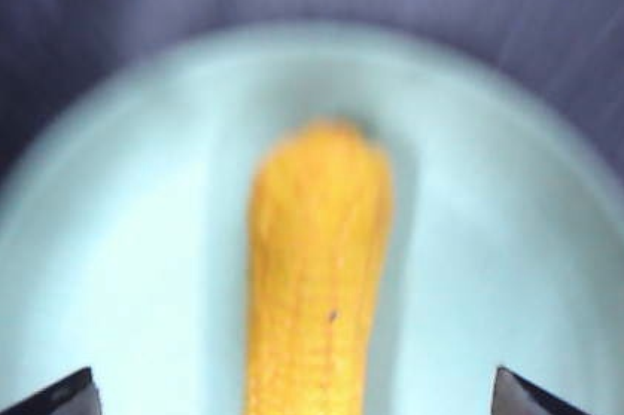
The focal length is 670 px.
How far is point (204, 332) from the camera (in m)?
0.208
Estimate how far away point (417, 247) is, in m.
0.204
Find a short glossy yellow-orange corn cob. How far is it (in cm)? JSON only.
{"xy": [322, 191], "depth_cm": 17.0}
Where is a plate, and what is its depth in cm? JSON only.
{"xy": [103, 264], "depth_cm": 20.5}
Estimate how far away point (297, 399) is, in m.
0.171
